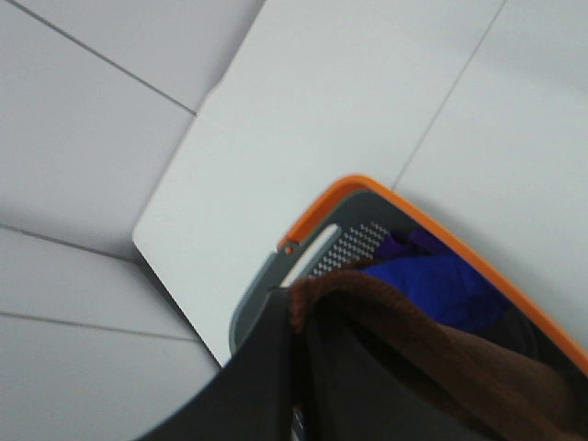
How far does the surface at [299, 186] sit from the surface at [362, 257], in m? 0.242
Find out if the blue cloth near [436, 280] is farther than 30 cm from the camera yes
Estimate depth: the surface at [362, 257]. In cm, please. 60.9
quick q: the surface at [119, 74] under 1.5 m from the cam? yes
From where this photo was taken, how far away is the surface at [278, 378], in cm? 7.6
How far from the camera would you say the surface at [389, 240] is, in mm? 595
